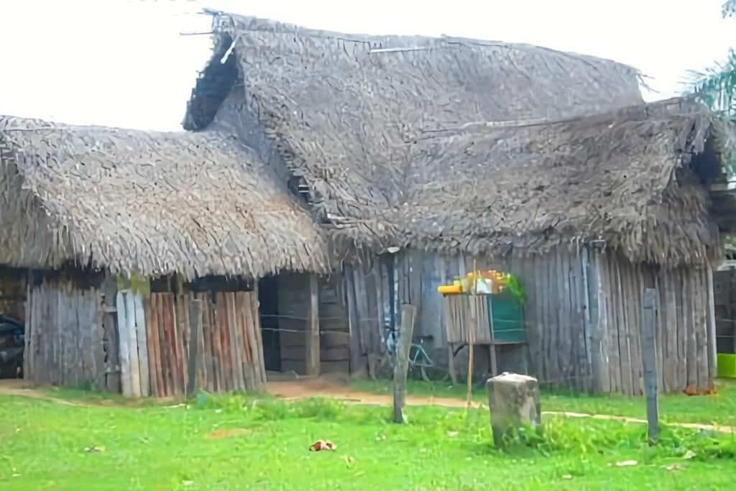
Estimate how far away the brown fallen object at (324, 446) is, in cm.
1005.5
